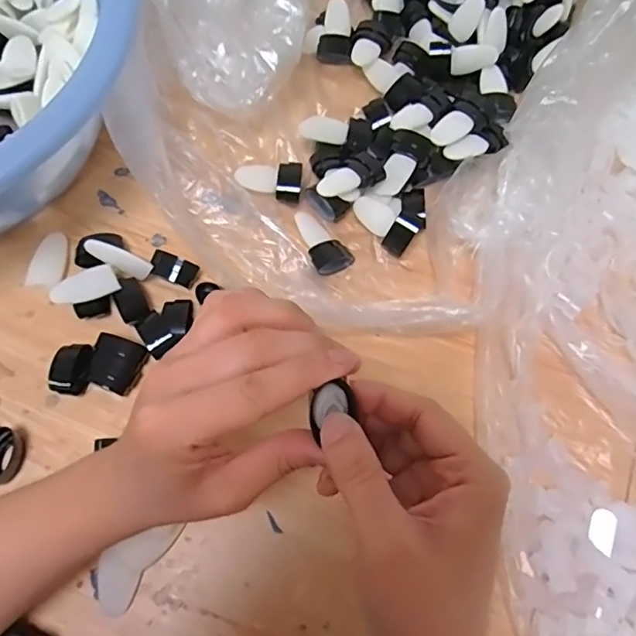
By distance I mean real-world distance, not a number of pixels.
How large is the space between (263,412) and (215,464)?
0.119ft

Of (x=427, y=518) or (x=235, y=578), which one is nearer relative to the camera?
(x=427, y=518)

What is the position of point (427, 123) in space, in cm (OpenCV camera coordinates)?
(8.4, -15.0, 41.1)

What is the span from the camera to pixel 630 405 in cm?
35.7

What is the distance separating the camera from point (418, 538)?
18.9 centimetres

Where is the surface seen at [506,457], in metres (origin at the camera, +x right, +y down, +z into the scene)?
(0.121, 0.090, 0.342)

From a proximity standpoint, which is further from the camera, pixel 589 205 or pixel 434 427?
pixel 589 205

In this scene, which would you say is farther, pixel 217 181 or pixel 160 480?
pixel 217 181

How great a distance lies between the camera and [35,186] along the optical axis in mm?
356

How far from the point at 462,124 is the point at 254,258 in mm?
186

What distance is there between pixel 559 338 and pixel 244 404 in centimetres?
24.7

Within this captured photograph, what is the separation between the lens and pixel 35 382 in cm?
35.5

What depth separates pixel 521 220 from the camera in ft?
1.179

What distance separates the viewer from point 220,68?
40.8 centimetres

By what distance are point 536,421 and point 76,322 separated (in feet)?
1.038

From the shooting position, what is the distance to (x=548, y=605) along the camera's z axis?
1.011 ft

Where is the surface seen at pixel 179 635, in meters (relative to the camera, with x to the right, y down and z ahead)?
(-0.080, 0.182, 0.306)

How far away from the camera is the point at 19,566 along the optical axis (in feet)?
0.797

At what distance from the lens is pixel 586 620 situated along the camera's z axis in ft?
0.991

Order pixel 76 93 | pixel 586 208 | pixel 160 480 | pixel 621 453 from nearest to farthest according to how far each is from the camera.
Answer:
pixel 160 480 → pixel 76 93 → pixel 621 453 → pixel 586 208

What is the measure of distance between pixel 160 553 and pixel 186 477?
0.429 feet

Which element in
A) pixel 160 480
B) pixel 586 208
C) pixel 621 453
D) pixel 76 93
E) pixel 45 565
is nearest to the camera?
pixel 160 480

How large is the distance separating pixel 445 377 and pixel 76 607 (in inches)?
10.60
